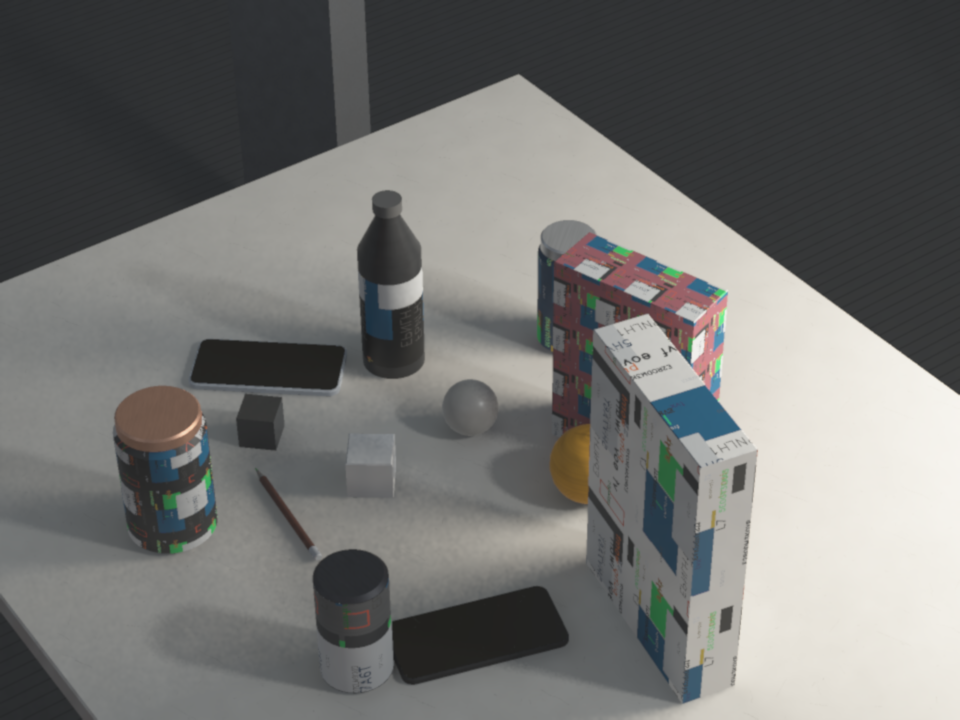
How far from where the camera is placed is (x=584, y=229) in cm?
224.6

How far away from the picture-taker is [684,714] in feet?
6.320

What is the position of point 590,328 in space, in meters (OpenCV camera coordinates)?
(0.105, -0.030, 2.089)

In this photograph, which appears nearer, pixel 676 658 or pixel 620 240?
pixel 676 658

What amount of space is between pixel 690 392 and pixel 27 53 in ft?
9.458

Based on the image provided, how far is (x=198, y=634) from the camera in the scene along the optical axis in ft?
6.577

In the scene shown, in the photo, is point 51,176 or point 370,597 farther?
point 51,176

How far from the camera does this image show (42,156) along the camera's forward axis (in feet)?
13.566

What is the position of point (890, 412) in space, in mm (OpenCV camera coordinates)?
(417, 53, 2231)

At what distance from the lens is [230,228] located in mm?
2482

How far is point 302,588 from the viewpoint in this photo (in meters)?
2.048

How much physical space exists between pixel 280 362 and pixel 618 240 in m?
0.424

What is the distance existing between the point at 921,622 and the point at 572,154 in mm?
810

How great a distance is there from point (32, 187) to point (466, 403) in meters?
2.086

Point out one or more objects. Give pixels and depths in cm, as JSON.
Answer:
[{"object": "cube", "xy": [260, 422], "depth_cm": 217.3}, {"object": "block", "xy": [371, 465], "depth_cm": 211.3}]

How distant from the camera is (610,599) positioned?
2.034 m

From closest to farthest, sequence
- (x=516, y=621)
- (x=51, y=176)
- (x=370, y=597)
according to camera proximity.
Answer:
(x=370, y=597) → (x=516, y=621) → (x=51, y=176)

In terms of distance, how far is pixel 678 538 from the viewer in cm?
183.7
